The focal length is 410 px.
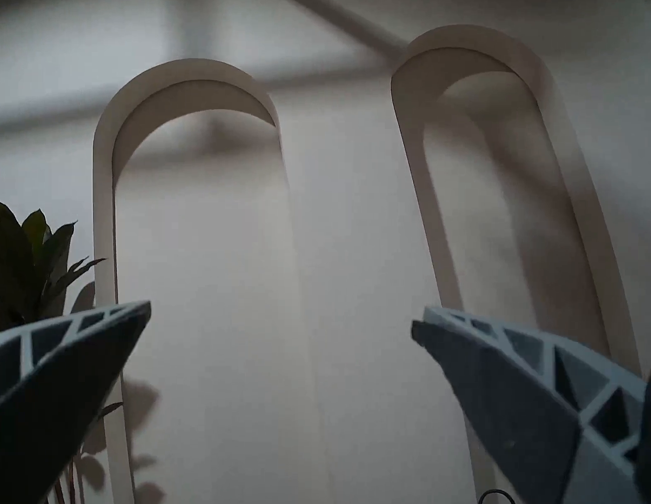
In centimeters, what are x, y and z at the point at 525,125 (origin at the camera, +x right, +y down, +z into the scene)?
(98.1, -59.7, 191.0)

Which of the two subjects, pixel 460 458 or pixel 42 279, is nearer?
pixel 42 279

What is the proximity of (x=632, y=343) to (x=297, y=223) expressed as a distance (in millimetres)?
1447

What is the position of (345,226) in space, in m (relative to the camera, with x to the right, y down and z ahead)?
(0.080, -0.093, 1.584)

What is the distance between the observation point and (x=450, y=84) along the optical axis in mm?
1917

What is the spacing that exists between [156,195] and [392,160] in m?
1.041

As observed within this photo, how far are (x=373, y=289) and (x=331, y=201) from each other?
370mm

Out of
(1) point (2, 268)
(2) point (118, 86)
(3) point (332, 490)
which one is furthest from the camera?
(2) point (118, 86)

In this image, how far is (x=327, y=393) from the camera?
4.916ft

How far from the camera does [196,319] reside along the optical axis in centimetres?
167.1

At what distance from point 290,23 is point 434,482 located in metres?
1.948

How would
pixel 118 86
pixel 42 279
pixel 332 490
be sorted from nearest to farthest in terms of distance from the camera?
1. pixel 42 279
2. pixel 332 490
3. pixel 118 86

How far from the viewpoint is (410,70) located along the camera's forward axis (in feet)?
6.281

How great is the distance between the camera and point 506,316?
1765mm

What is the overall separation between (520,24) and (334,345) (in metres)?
1.704

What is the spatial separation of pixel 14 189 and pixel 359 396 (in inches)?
63.42

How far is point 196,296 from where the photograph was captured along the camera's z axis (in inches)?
66.31

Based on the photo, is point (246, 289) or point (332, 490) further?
point (246, 289)

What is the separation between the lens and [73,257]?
147.3 centimetres

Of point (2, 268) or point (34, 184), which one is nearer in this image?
point (2, 268)

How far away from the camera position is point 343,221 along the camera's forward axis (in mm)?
1585

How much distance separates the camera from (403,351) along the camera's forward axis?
153.4cm

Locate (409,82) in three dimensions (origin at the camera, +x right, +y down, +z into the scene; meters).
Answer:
(0.422, -0.812, 1.903)
